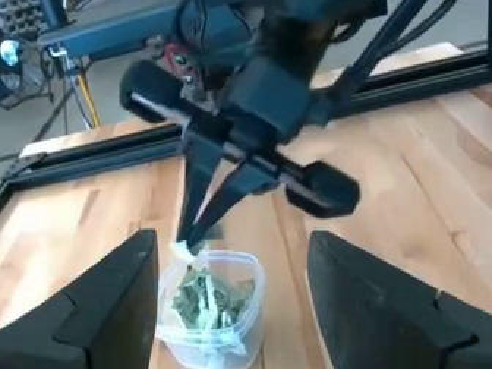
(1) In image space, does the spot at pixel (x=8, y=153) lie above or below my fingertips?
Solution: above
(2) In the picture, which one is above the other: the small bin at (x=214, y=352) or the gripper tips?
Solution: the gripper tips
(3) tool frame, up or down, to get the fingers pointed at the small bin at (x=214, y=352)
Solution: down
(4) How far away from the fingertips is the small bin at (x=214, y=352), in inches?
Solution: approx. 10.3 inches
